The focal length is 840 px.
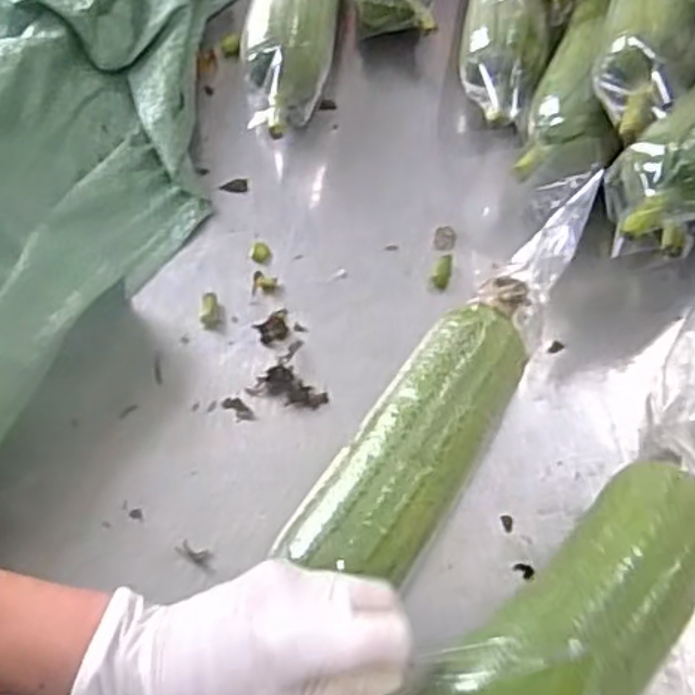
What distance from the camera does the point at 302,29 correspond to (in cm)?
59.1

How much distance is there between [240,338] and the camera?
1.762 feet

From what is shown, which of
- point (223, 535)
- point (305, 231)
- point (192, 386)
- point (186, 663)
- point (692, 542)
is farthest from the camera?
point (305, 231)

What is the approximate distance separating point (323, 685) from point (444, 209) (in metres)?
0.333

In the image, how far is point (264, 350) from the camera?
0.531 meters

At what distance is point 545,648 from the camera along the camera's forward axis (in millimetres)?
359

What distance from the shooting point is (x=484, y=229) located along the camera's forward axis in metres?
0.565

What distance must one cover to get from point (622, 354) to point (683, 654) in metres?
0.176

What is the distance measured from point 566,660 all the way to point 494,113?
0.355m

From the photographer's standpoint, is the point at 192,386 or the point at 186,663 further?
the point at 192,386

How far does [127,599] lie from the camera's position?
1.206 ft

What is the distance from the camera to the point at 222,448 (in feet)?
1.652

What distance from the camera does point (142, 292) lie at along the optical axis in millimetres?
561

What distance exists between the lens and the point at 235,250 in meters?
0.570

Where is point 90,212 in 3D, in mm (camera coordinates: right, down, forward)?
(-177, -93, 568)

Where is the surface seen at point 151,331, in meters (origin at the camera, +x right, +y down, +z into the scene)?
(-0.128, -0.011, 0.545)

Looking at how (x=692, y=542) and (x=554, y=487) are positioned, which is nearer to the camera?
(x=692, y=542)

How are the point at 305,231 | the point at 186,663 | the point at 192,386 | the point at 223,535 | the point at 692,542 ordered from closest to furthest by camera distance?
the point at 186,663 < the point at 692,542 < the point at 223,535 < the point at 192,386 < the point at 305,231

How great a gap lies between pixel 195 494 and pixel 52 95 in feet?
1.048

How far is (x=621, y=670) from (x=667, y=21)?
0.349 metres

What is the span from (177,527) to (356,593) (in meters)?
0.163

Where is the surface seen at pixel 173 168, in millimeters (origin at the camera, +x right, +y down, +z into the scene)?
(-123, -126, 582)

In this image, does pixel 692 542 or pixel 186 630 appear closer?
pixel 186 630
